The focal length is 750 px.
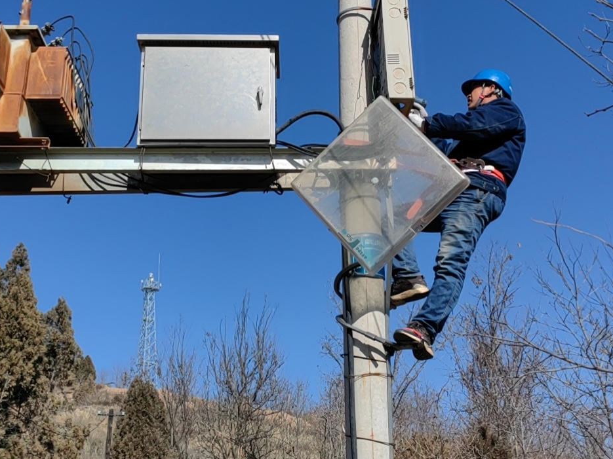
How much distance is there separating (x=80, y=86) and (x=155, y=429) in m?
16.4

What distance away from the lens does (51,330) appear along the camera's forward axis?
14.8 meters

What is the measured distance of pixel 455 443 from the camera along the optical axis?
11853mm

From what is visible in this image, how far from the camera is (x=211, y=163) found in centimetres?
426

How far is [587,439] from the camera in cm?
1133

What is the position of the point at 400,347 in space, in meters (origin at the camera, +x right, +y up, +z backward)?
(0.41, -0.51, -3.25)

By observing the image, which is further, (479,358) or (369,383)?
(479,358)

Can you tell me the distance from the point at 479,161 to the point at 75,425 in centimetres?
1252

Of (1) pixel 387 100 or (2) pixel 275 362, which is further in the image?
(2) pixel 275 362

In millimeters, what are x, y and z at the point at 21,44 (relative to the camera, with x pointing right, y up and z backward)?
(-1678, 1099, -4407)

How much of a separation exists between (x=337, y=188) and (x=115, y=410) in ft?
76.2

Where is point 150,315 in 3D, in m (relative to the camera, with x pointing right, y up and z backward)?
(-9.75, -5.35, -47.36)

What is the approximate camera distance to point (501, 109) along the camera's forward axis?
4.14m

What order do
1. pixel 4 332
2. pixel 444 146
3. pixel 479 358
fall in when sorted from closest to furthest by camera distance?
pixel 444 146
pixel 4 332
pixel 479 358

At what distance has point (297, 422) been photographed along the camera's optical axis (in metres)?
16.4

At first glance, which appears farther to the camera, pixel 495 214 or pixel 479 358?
pixel 479 358

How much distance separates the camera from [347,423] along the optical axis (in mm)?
3155

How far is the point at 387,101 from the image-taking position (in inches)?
116

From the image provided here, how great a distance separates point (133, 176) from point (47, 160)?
19.3 inches

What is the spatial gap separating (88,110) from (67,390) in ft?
35.6

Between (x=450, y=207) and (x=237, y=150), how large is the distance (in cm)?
125

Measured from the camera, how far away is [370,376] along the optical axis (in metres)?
3.13

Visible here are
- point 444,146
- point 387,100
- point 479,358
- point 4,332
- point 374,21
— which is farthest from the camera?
point 479,358
